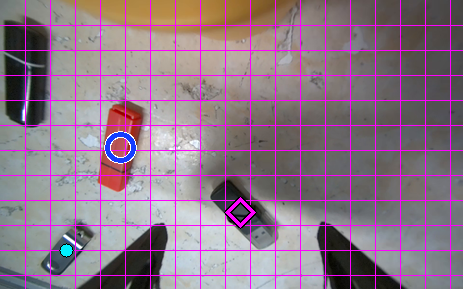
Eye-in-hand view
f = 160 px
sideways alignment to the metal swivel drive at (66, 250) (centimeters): 13.8 to the left
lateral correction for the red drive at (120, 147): left
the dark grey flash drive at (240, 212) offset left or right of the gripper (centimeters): 0.4 to the right
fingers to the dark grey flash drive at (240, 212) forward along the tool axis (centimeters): 1.5
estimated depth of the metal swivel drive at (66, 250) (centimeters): 13.2
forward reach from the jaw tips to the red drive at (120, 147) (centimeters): 2.7
